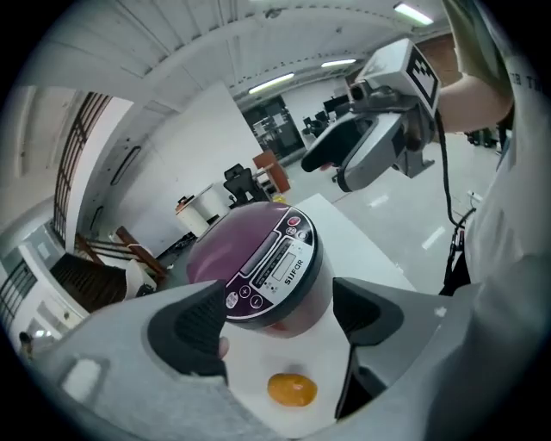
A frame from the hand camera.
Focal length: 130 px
(1) Is it the case that pixel x=318, y=223 lies farther from the camera than pixel x=208, y=130?
Solution: no
(2) Pixel x=189, y=193 — depth in m? No need to be exact. Answer in a sentence.
Solution: From the viewpoint of this photo, pixel x=189, y=193 is 2.6 m away.
(3) What's the depth of pixel x=374, y=184 in this frame in m? No need to be exact. Answer in a sentence.
Solution: The distance from the camera to pixel x=374, y=184 is 1.6 m.
(4) What's the camera depth reading for pixel x=218, y=250 in m? No need to be exact. Answer in a sentence.
Solution: From where the picture was taken, pixel x=218, y=250 is about 0.2 m away.
(5) Would you say pixel x=236, y=127 or pixel x=385, y=158 is farther from the camera? Answer in a sentence.
Solution: Looking at pixel x=236, y=127 and pixel x=385, y=158, the one further back is pixel x=236, y=127.
(6) Checking: how far is pixel x=318, y=223 from pixel x=236, y=127 in m? No need to be exact. Answer in a sentence.
Solution: Measured in 3D, the distance from pixel x=318, y=223 to pixel x=236, y=127 is 2.8 m.
